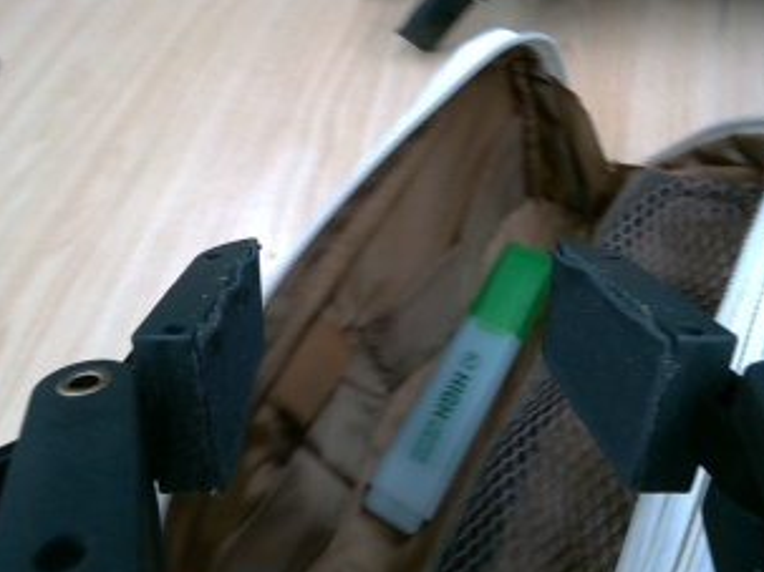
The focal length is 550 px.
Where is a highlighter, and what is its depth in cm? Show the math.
Pixel: (460, 389)
Endpoints: (388, 524), (534, 248)
Size in pixels = √((534 − 388)² + (524 − 248)²) = 312 px
Actual size ≈ 11.8 cm
Depth = focal length × actual size ÷ size in pixels = 550 × 11.8 ÷ 312 = 20.8 cm
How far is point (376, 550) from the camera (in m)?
0.18
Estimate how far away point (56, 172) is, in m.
0.32
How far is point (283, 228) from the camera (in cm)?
27.3
